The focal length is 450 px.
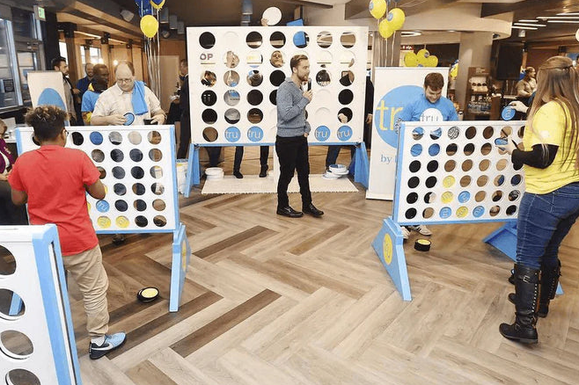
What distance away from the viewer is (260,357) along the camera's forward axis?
2335 millimetres

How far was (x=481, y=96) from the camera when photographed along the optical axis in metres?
11.5

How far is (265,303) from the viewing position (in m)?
2.88

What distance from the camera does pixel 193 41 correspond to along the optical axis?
5.30 m

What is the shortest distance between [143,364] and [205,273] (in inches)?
41.8

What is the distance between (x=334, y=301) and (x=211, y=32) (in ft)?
12.1

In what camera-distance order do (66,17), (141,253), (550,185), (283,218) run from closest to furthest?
1. (550,185)
2. (141,253)
3. (283,218)
4. (66,17)

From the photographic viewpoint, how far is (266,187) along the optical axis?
18.3 feet

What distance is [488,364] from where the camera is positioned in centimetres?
229

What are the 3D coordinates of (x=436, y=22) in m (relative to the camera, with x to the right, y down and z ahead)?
(3.14, -3.64, 9.84)

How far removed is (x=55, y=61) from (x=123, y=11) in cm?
469

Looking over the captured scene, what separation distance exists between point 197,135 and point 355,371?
3.97 meters

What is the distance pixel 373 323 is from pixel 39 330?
6.45 feet

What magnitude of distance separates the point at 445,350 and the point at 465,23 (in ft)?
30.1

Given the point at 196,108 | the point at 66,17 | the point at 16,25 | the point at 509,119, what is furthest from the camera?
the point at 66,17

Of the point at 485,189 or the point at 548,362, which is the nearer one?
the point at 548,362

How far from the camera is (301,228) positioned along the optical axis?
4.23 meters

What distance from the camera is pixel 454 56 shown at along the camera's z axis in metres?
17.7

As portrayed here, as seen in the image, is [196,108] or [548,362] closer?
[548,362]

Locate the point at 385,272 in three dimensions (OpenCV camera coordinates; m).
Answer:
(0.71, 0.59, 3.33)

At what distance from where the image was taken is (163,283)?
3.15 m

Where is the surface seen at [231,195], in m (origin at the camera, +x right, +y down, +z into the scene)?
(-0.68, 0.04, 5.29)

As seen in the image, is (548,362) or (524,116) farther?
(524,116)
